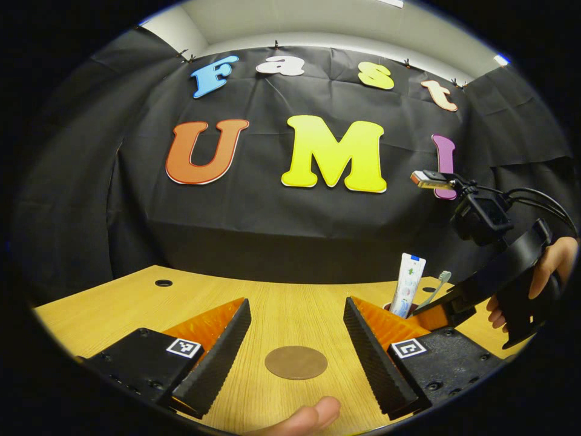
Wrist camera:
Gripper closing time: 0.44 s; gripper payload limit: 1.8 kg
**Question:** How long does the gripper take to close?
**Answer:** The gripper takes 0.44 s to close.

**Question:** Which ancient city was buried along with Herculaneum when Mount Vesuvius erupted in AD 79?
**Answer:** Pompeii was buried along with Herculaneum in that eruption.

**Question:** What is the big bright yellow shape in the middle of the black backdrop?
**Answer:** It is a cut-out letter M.

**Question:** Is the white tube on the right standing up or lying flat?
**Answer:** The white tube is standing up, leaning slightly.

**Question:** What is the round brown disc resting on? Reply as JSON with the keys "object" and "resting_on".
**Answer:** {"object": "round brown disc", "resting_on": "wooden table"}

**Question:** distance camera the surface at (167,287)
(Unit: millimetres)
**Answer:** 392 millimetres.

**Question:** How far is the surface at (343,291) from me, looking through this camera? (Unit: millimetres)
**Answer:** 511 millimetres.

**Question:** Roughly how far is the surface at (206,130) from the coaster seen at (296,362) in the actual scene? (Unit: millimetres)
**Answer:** 741 millimetres.

